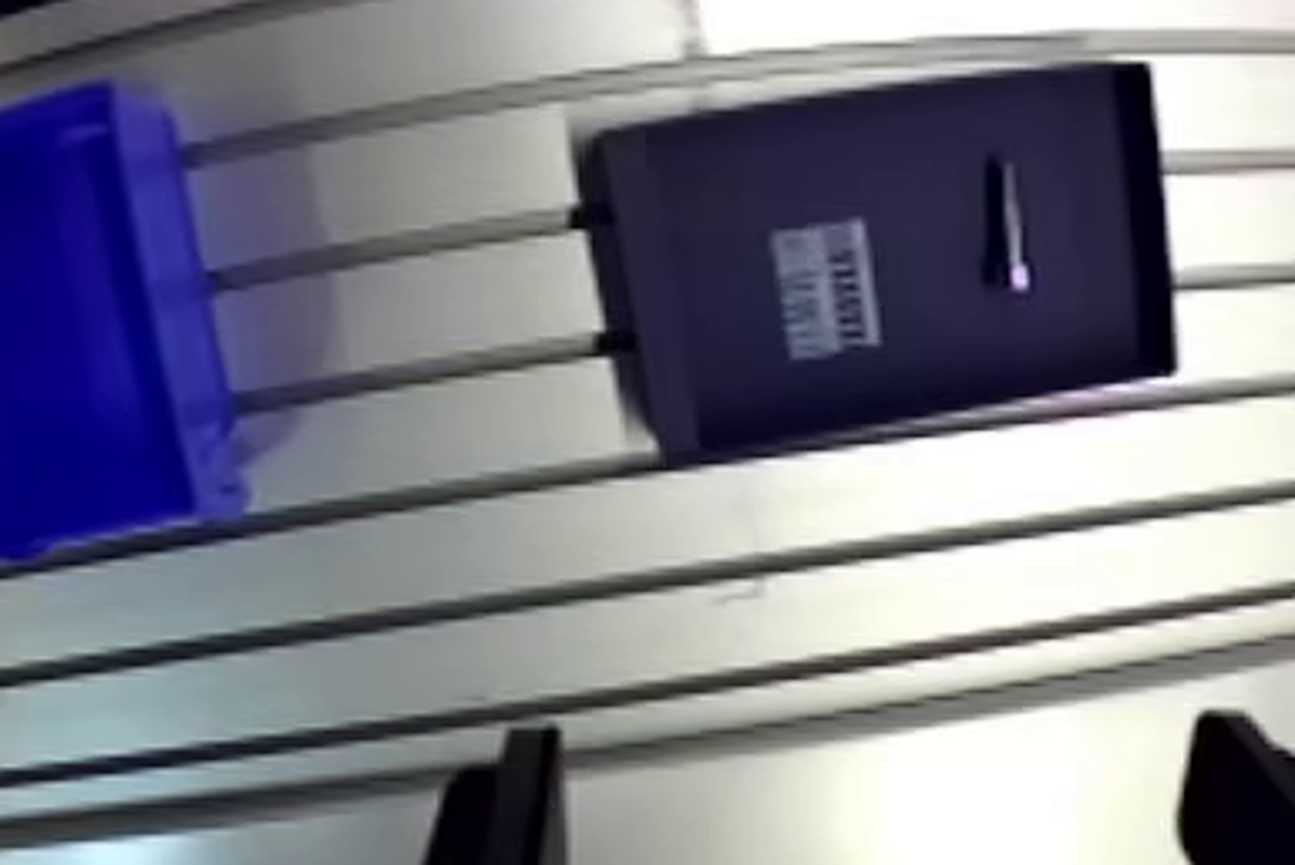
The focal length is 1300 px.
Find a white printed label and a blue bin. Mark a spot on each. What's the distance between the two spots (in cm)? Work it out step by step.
White printed label: at (829, 311), depth ≈ 48.2 cm
Blue bin: at (28, 203), depth ≈ 44.3 cm
Difference in the image plane ≈ 31.2 cm
Depth difference = 48.2 - 44.3 = 3.9 cm
Straight-line distance = √(difference in the image plane² + depth difference²) = √(31.2² + 3.9²) = 31.4 cm
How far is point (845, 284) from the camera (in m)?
0.479
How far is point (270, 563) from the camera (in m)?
0.512
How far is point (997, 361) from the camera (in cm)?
49.4
